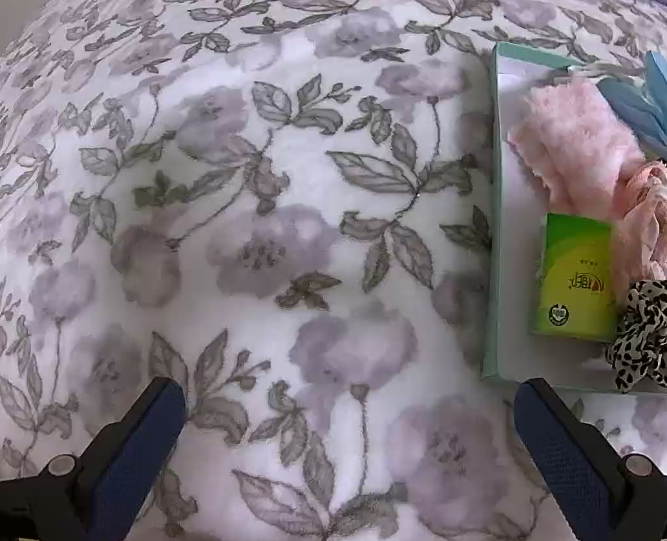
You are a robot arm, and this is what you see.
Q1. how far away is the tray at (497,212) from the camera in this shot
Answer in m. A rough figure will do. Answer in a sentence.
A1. The tray at (497,212) is at a depth of 0.20 meters.

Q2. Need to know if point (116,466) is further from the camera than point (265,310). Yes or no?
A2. No

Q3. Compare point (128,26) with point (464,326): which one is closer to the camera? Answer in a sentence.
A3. Looking at point (128,26) and point (464,326), the camera sits closer to point (464,326).

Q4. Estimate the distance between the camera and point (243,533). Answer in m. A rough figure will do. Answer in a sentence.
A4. By my estimate, point (243,533) is 0.18 meters from the camera.

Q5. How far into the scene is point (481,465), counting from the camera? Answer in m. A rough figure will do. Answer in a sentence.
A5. The image puts point (481,465) at a depth of 0.18 meters.

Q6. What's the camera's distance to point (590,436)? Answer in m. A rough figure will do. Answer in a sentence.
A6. The distance between the lens and point (590,436) is 0.07 meters.

